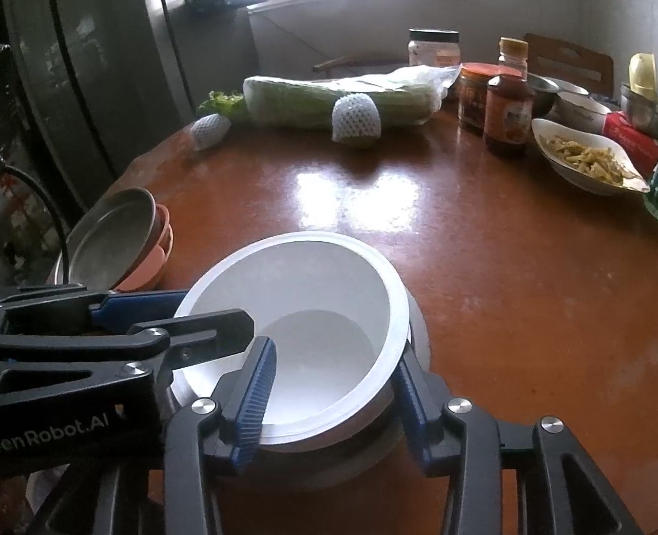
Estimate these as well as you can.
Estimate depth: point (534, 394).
15.3 centimetres
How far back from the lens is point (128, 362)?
6.5 centimetres
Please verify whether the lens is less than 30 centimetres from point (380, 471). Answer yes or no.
yes
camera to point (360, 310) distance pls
16.2 centimetres
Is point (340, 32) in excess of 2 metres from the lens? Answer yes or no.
no
